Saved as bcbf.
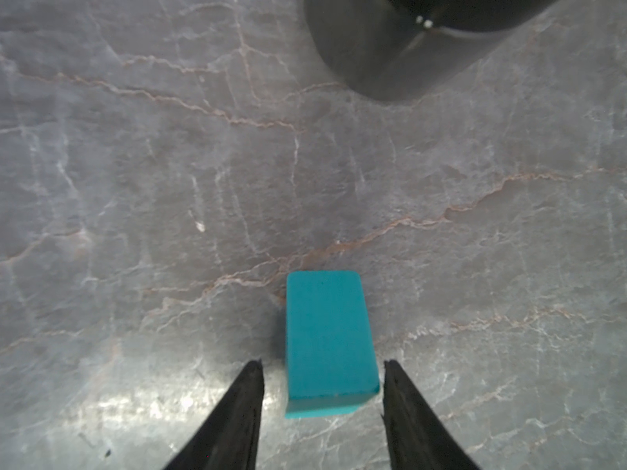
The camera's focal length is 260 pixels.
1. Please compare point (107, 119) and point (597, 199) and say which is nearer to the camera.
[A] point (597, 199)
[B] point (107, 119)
B
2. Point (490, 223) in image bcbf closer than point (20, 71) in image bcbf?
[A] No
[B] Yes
A
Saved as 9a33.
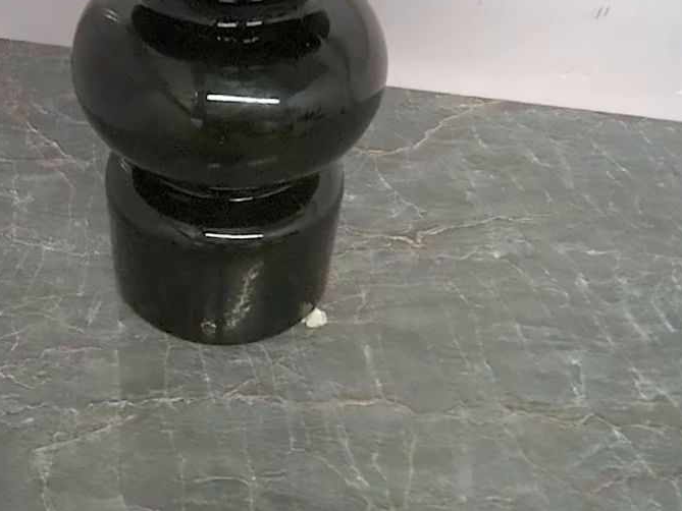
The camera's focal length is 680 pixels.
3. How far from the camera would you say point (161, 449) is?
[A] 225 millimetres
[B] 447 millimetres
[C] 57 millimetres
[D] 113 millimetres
A
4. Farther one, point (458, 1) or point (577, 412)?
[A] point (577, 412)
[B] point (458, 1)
B
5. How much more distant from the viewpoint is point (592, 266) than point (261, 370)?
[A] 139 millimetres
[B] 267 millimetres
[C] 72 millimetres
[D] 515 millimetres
C
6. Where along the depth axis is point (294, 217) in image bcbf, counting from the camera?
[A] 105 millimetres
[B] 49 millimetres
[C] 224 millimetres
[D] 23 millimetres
A
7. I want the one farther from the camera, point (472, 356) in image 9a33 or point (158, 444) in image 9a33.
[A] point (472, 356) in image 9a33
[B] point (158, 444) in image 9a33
A
